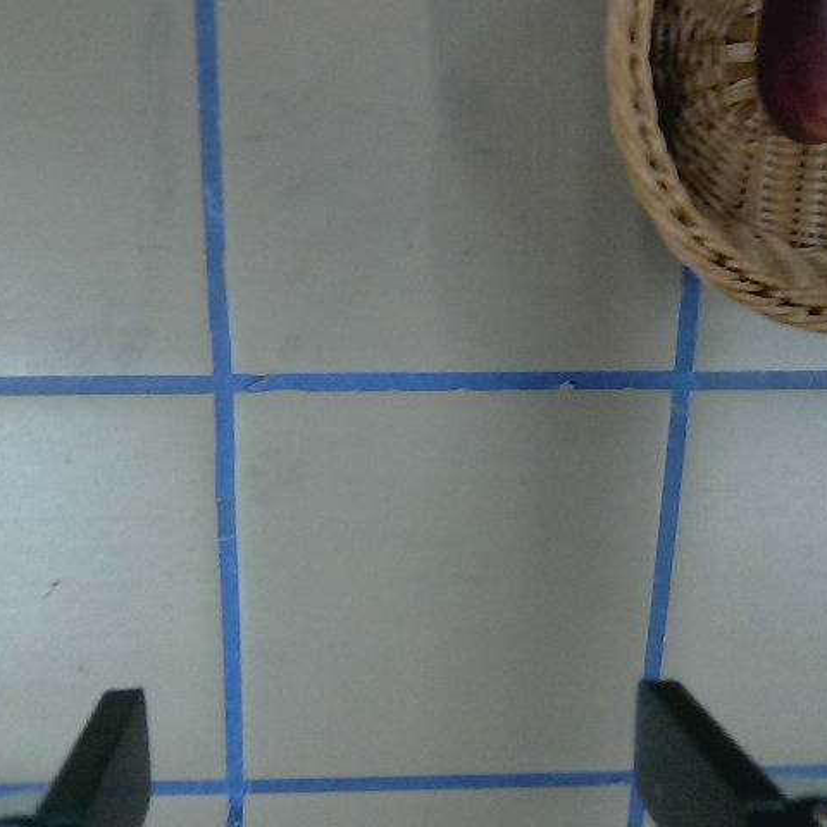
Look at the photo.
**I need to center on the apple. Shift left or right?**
right

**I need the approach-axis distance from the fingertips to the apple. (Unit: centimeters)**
18.8

